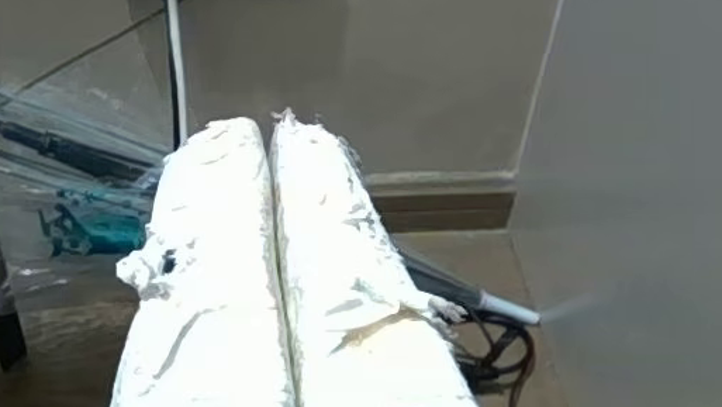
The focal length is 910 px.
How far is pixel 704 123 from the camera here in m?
0.63

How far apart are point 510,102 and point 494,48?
2.85 inches

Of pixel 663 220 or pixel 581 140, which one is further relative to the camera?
pixel 581 140

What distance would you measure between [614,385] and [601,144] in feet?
0.64

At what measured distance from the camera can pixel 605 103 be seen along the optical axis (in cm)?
77.7

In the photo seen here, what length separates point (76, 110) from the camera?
853 mm

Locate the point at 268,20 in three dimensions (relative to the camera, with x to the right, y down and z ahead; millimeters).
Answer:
(-89, -167, 829)

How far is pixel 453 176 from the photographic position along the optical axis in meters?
1.01

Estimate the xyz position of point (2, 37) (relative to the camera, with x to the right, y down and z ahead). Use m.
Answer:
(-0.335, -0.155, 0.795)

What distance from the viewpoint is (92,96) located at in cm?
85.5

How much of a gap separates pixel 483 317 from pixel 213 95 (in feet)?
1.15

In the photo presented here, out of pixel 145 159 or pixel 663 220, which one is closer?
pixel 663 220

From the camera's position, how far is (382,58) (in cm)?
88.1

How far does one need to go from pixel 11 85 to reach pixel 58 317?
9.79 inches

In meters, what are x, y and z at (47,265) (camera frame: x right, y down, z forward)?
(-0.287, 0.058, 0.784)

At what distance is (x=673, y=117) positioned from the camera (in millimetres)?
667

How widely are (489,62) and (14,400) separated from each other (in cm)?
56.1

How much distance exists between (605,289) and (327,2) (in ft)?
1.12

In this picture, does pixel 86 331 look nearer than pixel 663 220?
No

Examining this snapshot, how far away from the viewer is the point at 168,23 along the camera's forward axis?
79.9cm

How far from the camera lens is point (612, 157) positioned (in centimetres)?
76.8
